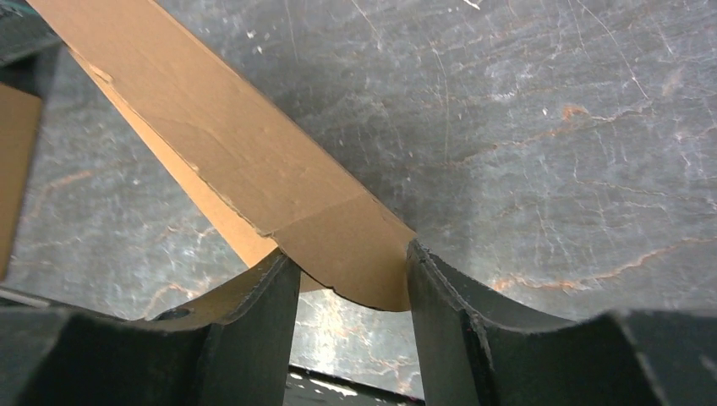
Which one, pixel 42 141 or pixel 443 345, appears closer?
pixel 443 345

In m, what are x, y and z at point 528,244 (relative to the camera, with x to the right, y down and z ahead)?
(0.146, 0.035, 0.310)

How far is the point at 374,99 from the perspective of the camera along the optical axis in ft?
1.215

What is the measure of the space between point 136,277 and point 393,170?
1.062ft

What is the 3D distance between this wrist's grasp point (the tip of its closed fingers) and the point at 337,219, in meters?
0.012

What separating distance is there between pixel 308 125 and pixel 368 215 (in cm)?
24.9

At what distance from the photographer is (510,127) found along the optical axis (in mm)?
328

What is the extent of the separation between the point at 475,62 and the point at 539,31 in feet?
0.199

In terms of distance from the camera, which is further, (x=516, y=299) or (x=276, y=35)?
(x=276, y=35)

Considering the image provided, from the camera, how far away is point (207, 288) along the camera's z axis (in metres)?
0.394

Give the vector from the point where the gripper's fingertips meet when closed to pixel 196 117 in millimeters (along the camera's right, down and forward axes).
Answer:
(-69, -55, 12)

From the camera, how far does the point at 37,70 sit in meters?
0.532

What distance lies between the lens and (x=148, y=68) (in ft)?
0.575

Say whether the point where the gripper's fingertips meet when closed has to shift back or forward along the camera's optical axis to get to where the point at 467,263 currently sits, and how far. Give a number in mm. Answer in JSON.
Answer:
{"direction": "forward", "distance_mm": 172}

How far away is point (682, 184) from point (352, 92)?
295 mm

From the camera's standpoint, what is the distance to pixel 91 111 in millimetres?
486

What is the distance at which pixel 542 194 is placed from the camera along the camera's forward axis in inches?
12.29

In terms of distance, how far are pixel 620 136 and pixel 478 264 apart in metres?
0.158

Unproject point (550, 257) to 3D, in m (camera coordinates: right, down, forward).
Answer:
(0.162, 0.044, 0.303)

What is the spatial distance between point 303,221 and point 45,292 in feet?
1.659

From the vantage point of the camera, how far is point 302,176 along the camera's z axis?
0.158m

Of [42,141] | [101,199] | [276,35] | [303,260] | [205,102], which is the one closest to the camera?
[303,260]

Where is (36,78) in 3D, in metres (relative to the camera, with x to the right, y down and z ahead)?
(-0.468, -0.184, 0.530)

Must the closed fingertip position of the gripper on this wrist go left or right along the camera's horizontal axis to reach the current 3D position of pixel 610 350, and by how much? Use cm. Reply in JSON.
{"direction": "right", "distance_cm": 2.6}

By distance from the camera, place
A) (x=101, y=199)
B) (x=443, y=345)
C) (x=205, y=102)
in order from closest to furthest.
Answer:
(x=443, y=345) < (x=205, y=102) < (x=101, y=199)

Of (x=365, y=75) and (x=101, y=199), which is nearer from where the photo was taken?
(x=365, y=75)

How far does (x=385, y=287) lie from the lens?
0.503ft
